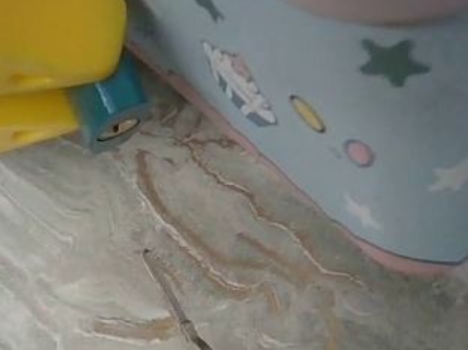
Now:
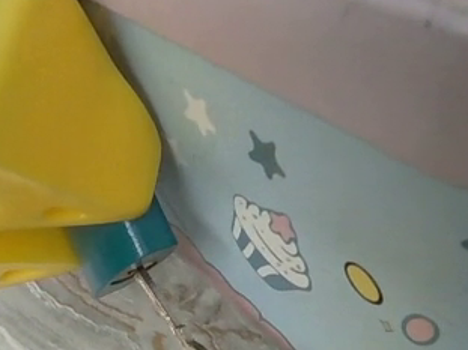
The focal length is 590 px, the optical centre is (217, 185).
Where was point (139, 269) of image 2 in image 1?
moved
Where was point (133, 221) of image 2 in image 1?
moved
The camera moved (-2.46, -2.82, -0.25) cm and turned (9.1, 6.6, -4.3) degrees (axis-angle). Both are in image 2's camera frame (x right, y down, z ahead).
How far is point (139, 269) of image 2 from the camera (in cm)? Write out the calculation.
Match in image 1: it moved, so can't triangulate
Estimated depth ≈ 9.8 cm
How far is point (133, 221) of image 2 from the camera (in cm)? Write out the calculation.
Match in image 1: it moved, so can't triangulate
Estimated depth ≈ 9.2 cm
